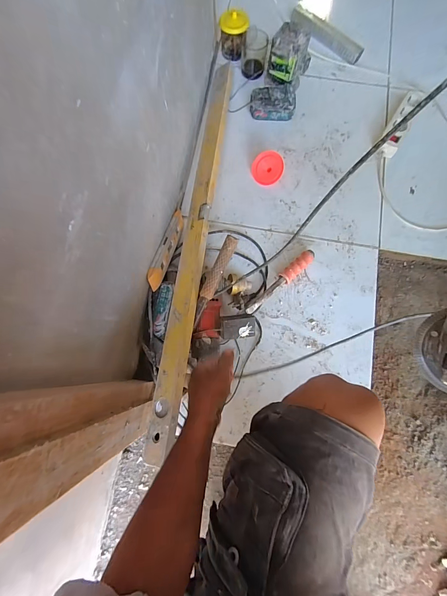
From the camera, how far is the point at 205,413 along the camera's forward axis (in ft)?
1.243

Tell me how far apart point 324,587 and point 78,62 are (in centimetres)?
58.1

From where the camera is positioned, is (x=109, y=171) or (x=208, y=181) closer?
(x=109, y=171)

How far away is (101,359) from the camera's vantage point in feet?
1.400

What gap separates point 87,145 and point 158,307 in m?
0.339

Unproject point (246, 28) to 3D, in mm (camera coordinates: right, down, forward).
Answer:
(63, -725, 783)

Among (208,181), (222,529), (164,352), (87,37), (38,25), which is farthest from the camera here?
(208,181)

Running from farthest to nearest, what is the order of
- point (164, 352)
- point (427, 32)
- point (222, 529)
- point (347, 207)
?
point (427, 32), point (347, 207), point (164, 352), point (222, 529)

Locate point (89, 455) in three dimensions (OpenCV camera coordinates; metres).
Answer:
(-0.152, 0.178, 0.329)

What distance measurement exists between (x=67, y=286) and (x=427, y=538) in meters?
0.836

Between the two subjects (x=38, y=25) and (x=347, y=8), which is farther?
(x=347, y=8)

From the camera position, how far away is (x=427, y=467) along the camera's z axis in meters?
0.634

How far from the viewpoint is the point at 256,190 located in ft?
2.471

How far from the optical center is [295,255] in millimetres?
711

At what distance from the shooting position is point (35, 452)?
0.230 m

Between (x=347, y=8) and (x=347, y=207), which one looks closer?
(x=347, y=207)

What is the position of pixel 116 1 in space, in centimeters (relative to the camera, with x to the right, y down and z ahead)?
(-11.8, -32.6, 32.0)

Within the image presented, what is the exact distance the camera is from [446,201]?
0.721 metres

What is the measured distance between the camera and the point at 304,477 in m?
0.318

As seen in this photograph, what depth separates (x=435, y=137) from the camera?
0.777 metres

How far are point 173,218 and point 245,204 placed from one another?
193 millimetres

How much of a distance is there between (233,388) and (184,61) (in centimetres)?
68.0

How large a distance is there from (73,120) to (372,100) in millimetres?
878
